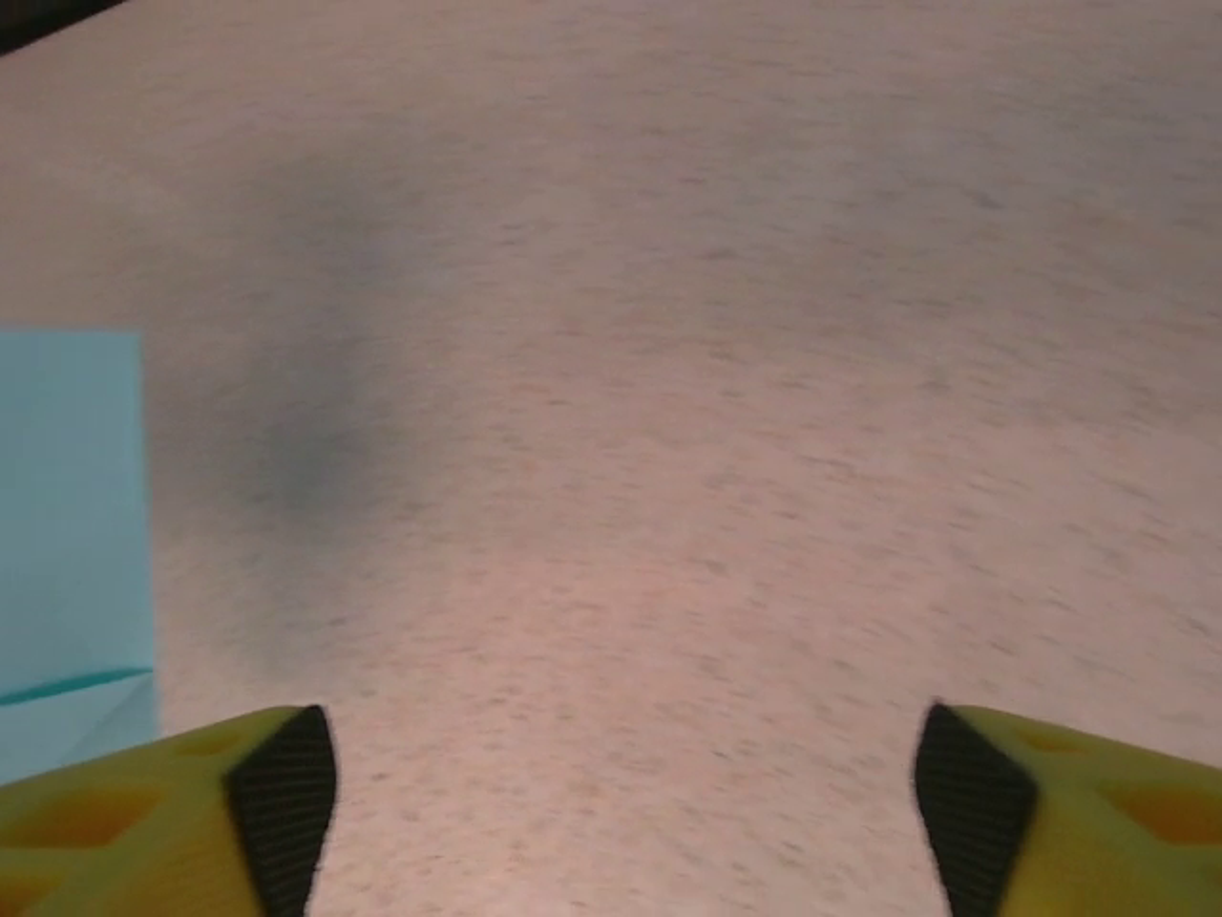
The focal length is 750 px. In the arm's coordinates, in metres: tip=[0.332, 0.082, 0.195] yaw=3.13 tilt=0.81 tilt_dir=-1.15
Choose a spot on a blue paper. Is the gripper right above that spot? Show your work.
Blue paper: at (79, 639)
Where the gripper would land: (843, 687)
Error right in the picture ~ -0.199 m
Error up in the picture ~ 0.018 m
Picture right, in the arm's axes = (cos(yaw), sin(yaw)) = (cos(3.13), sin(3.13)) = (-1.000, 0.012)
Picture up, in the arm's axes = (-sin(yaw), cos(yaw)) = (-0.012, -1.000)
Move = error right * picture right + error up * picture up = -0.199 * (-1.000, 0.012) + 0.018 * (-0.012, -1.000) = (0.199, -0.020) m
Target = tip + move = (0.332, 0.082) + (0.199, -0.020) = (0.531, 0.062) m
Distance to move = sqrt(0.199**2 + (-0.020)**2) = 0.200 m
Lined up (within 0.02 m)? 0.200 >= 0.02, so no
